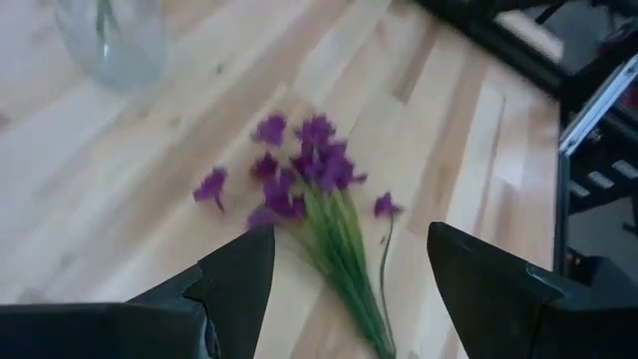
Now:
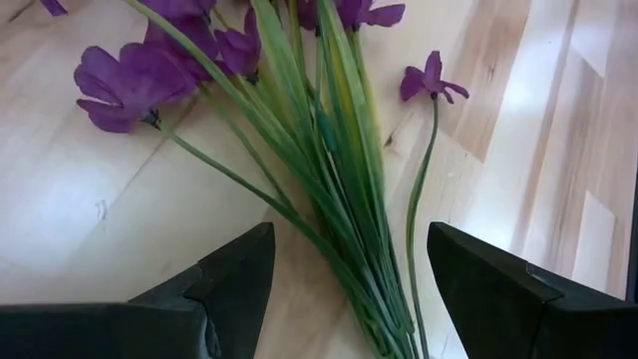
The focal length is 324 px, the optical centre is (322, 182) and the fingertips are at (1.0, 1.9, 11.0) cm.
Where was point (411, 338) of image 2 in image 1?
[386, 336]
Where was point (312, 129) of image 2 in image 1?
[328, 237]
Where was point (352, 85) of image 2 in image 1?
[346, 214]
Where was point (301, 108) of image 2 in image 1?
[322, 227]
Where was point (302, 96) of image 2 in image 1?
[322, 221]
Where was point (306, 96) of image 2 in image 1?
[324, 220]
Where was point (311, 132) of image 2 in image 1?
[328, 238]
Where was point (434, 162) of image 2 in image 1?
[394, 246]
